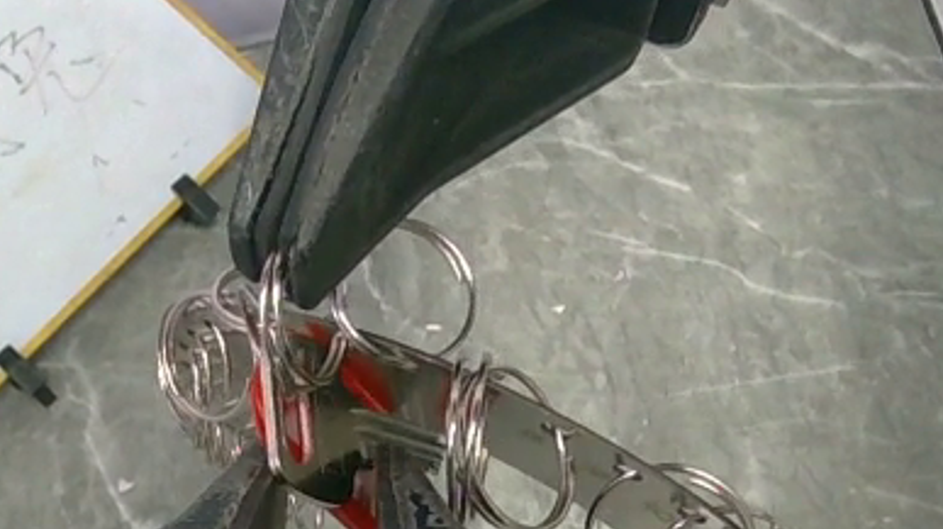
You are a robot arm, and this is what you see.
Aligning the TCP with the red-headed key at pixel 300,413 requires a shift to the left.
